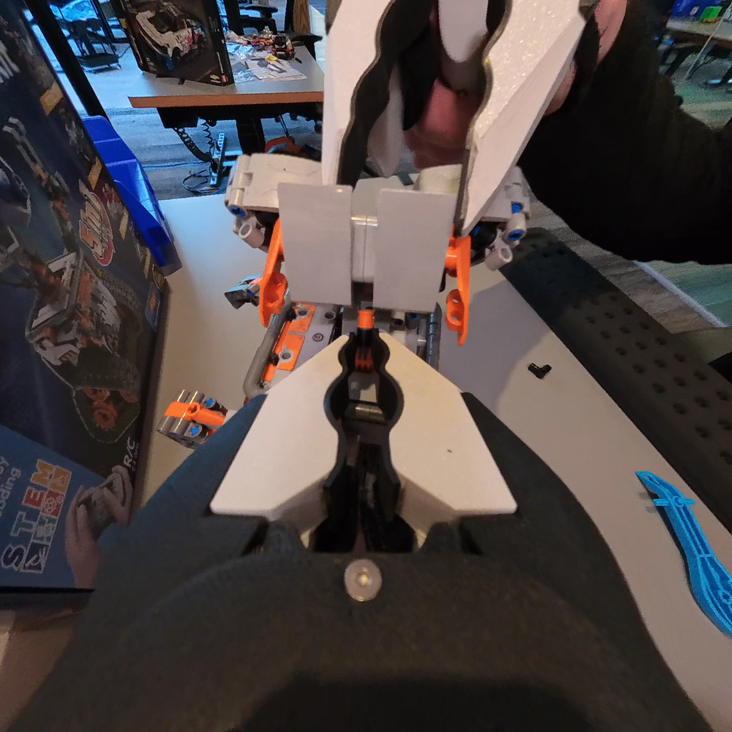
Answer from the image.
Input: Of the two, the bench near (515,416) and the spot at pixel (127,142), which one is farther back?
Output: the spot at pixel (127,142)
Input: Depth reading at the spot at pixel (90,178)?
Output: 24.1 centimeters
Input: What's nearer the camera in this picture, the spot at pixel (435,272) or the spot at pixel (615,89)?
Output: the spot at pixel (435,272)
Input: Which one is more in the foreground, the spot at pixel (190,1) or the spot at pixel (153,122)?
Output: the spot at pixel (190,1)
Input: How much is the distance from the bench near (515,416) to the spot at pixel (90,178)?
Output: 39.8 centimeters
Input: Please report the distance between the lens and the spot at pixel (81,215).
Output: 21.9 centimeters
